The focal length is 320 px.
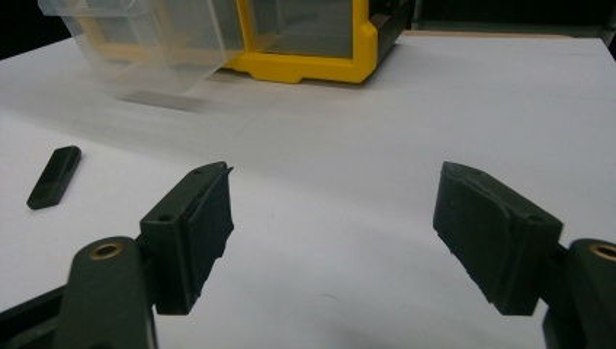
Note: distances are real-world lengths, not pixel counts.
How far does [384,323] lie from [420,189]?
0.289 ft

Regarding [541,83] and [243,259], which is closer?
[243,259]

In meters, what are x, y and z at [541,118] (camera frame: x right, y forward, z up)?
(0.180, 0.241, 0.043)

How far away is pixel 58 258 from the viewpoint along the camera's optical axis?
17.2cm

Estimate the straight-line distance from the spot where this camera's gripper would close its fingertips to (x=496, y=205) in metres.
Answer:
0.052

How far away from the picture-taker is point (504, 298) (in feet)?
0.245

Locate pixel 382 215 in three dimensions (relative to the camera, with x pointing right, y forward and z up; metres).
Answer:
(0.043, 0.179, -0.024)

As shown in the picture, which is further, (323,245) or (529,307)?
(323,245)

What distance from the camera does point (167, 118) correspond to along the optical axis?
0.957ft

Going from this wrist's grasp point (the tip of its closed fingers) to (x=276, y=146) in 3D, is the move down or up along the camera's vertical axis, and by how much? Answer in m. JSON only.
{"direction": "up", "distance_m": 0.028}

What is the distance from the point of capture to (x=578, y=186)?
0.600 feet

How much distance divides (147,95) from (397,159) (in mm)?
273

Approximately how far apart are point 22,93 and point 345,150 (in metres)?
0.397

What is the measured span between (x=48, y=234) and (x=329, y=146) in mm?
186

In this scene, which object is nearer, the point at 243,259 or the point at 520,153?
the point at 243,259

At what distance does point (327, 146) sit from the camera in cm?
23.6

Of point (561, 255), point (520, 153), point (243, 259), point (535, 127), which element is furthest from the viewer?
point (535, 127)

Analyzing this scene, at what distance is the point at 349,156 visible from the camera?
0.225 metres

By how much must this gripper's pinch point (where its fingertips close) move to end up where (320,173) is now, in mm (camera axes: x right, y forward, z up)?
(0, 100, 7)

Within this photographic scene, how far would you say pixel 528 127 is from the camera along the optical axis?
0.233 meters

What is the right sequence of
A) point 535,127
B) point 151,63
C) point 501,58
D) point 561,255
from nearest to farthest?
point 561,255
point 535,127
point 151,63
point 501,58

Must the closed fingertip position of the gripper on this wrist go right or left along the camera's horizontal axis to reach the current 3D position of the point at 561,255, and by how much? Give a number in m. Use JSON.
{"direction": "right", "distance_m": 0.047}

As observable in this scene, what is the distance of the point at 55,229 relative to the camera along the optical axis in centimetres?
19.0

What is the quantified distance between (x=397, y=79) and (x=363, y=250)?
0.704ft

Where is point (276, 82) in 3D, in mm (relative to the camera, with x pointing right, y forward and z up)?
(-32, 332, 97)

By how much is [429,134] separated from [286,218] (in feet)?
0.423

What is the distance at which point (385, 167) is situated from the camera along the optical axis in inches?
8.30
